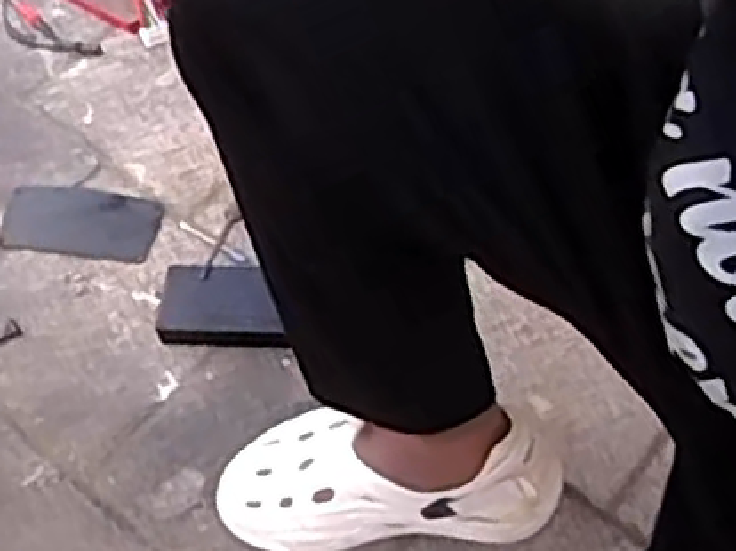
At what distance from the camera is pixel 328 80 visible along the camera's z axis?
63.6cm

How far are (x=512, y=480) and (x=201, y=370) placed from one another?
339mm

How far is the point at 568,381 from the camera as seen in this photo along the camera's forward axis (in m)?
1.000

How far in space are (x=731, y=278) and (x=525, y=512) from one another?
1.556ft

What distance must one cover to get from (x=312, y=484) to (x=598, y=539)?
9.53 inches

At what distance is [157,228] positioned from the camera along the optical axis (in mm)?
1137

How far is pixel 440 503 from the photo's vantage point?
864 millimetres

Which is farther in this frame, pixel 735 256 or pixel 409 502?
pixel 409 502

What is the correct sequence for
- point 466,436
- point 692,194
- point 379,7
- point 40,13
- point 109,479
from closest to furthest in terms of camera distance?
point 692,194, point 379,7, point 466,436, point 109,479, point 40,13

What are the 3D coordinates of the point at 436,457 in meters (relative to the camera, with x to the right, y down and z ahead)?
(0.052, 0.138, 0.843)

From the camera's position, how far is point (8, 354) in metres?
1.067

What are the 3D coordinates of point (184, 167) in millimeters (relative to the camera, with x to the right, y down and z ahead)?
(-191, -112, 1172)

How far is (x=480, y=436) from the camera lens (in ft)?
2.721

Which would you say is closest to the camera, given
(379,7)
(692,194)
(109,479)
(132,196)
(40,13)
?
(692,194)

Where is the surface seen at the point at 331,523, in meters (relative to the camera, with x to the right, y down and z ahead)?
(-0.029, 0.199, 0.895)

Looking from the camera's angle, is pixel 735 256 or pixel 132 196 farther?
pixel 132 196

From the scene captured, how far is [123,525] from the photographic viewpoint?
0.979 metres

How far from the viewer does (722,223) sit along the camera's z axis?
432 mm

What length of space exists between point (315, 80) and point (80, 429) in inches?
20.40

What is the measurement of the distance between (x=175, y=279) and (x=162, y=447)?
15.9cm

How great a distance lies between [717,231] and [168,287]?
2.322ft

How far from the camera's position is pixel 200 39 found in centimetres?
61.5
